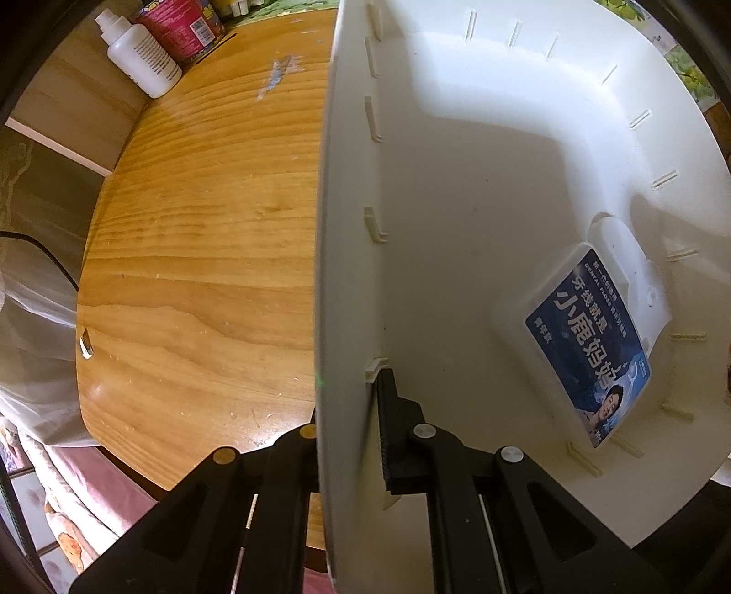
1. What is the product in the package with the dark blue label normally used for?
Cleaning between teeth
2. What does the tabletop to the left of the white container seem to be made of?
It seems to be made of wood.
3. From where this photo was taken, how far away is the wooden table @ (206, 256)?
19.8 centimeters
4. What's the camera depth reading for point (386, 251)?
18.7 centimeters
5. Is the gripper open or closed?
Partly open, around the white container's wall
